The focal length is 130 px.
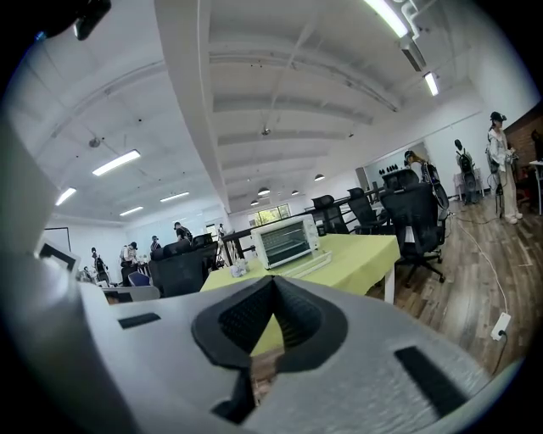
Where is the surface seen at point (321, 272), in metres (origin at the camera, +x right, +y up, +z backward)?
(0.244, -0.298, -0.587)

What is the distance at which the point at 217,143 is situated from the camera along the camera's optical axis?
11.070 feet

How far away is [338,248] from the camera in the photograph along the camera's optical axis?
82.3 cm

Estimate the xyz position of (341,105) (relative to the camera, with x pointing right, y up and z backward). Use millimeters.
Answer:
(2090, 3317, -2961)

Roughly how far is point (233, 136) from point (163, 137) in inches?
76.01

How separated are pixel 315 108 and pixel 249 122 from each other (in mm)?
1920

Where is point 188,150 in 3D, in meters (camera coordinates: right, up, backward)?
(-2.510, 1.871, -3.176)

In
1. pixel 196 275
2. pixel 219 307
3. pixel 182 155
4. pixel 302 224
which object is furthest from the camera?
pixel 182 155

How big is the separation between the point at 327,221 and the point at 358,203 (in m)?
0.666

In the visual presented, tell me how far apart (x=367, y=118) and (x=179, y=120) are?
20.419 ft

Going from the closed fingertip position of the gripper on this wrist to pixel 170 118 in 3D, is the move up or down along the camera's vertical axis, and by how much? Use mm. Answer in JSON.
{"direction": "up", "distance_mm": 2122}

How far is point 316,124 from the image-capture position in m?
3.721

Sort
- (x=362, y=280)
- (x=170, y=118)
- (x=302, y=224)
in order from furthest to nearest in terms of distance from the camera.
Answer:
(x=170, y=118), (x=302, y=224), (x=362, y=280)

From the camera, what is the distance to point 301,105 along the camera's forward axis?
2.801 metres

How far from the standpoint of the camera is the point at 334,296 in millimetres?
66

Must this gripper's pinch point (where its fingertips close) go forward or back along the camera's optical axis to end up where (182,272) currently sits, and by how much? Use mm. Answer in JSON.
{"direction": "forward", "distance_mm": 1036}

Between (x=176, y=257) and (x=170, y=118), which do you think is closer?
(x=176, y=257)

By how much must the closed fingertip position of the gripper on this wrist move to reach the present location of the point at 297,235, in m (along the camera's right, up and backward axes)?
(0.188, -0.112, -0.841)

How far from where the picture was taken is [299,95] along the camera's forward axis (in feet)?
8.069

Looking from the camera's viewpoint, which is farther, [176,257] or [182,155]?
[182,155]

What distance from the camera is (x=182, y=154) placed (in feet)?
10.581

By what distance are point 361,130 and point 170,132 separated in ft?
21.854

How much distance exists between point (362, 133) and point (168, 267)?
7072 millimetres

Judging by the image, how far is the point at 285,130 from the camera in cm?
374.0

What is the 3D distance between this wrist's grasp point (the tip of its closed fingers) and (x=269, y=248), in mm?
800

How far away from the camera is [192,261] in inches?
48.92

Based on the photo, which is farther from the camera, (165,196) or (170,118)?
(165,196)
